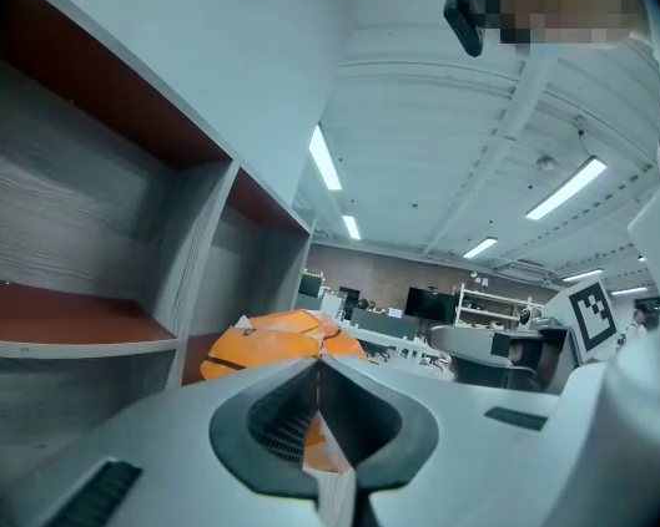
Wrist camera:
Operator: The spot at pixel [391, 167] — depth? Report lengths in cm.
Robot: 241.7 cm
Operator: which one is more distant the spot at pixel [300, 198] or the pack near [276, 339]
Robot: The spot at pixel [300, 198]
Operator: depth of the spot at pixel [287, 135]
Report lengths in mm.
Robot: 467 mm
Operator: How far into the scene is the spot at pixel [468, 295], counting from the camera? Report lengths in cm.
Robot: 429.6 cm
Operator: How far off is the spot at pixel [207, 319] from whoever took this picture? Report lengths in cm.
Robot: 33.0 cm
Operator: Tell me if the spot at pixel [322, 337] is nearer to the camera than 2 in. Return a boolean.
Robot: False
